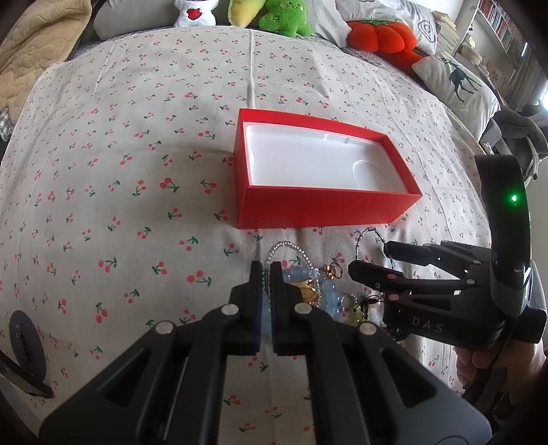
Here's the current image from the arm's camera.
Please tell me whether the spot at pixel (167, 70) or the spot at pixel (256, 124) is farther from the camera.
the spot at pixel (167, 70)
the depth at the spot at pixel (259, 96)?
about 260 mm
I wonder if the spot at pixel (314, 157) is further away from the camera than the spot at pixel (147, 233). Yes or no?
yes
From this vantage point, how far off is the spot at pixel (266, 126)?
about 187 mm
How far from the camera would you say the spot at pixel (238, 69) is?
about 295 mm
